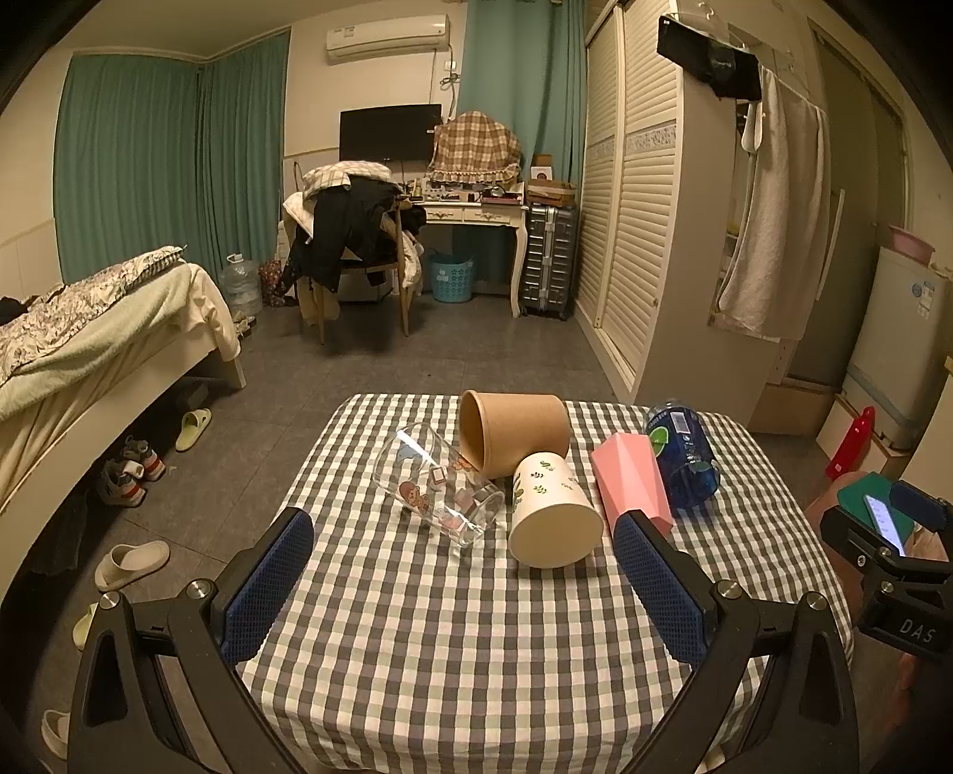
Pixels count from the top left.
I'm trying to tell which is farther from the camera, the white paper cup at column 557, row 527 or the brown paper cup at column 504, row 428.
brown paper cup
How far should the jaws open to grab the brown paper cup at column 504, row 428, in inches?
2.9
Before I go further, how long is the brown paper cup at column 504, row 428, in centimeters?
11.3
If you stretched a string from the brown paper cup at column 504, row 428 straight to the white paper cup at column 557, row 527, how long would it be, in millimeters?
102
